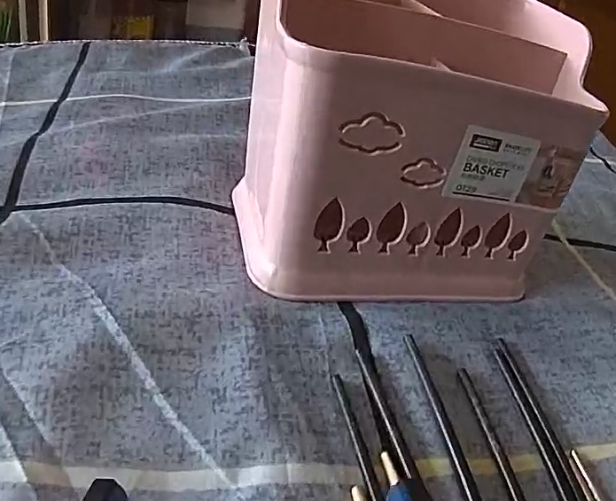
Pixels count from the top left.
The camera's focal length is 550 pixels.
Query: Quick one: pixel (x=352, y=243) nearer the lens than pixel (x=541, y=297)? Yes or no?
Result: Yes.
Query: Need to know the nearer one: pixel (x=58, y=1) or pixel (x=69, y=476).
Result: Pixel (x=69, y=476).
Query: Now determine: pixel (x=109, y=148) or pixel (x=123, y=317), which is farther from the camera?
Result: Pixel (x=109, y=148).
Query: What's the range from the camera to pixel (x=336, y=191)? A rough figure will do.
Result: Around 21 cm.
